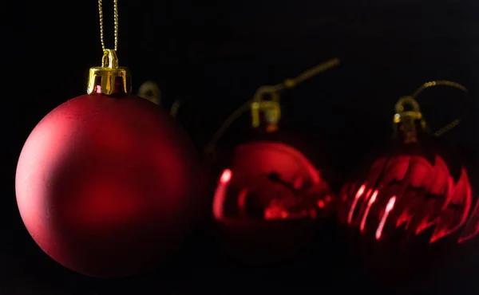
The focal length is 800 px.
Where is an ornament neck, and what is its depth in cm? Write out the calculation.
Location: (109, 76)
Edge pixels: (105, 94), (114, 50)
Span in pixels = √((114 - 105)² + (94 - 50)²) = 45 px
Physical span ≈ 1.5 cm
Depth = focal length · physical span / span in pixels = 800 · 1.5 / 45 = 26.7 cm
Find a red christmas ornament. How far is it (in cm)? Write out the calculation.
Location: (107, 178)
Edge pixels: (104, 276), (112, 49)
Span in pixels = √((112 - 104)² + (276 - 49)²) = 227 px
Physical span ≈ 7.1 cm
Depth = focal length · physical span / span in pixels = 800 · 7.1 / 227 = 25.0 cm
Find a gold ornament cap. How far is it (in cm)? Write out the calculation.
Location: (409, 119)
Edge pixels: (405, 96), (413, 142)
Span in pixels = √((413 - 405)² + (142 - 96)²) = 47 px
Physical span ≈ 1.7 cm
Depth = focal length · physical span / span in pixels = 800 · 1.7 / 47 = 28.9 cm
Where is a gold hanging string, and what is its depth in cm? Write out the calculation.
Location: (271, 92)
Edge pixels: (204, 149), (337, 58)
Span in pixels = √((337 - 204)² + (149 - 58)²) = 161 px
Physical span ≈ 7.0 cm
Depth = focal length · physical span / span in pixels = 800 · 7.0 / 161 = 34.8 cm
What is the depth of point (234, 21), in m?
0.35
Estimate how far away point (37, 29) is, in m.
0.34
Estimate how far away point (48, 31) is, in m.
0.34
